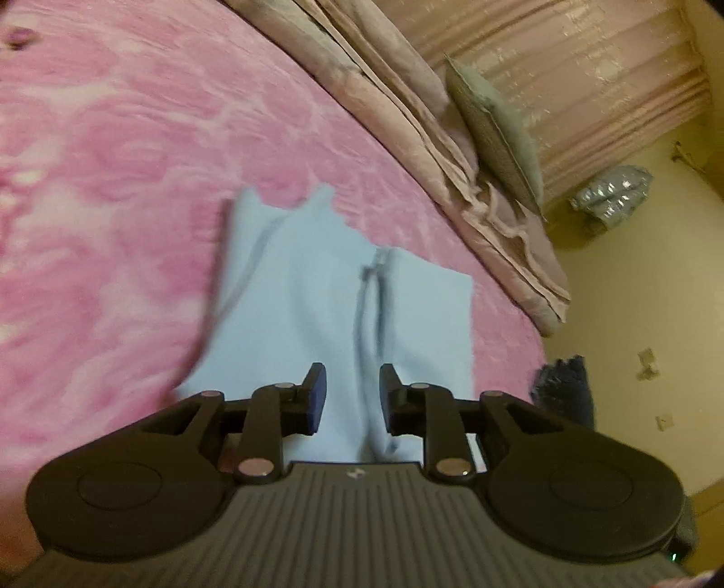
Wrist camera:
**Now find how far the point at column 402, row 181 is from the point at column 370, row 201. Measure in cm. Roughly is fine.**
18

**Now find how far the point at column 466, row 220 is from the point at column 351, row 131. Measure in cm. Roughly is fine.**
35

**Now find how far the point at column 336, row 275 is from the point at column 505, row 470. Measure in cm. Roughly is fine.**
24

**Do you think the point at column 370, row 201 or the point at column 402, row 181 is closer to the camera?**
point at column 370, row 201

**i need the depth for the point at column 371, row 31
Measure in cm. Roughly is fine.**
51

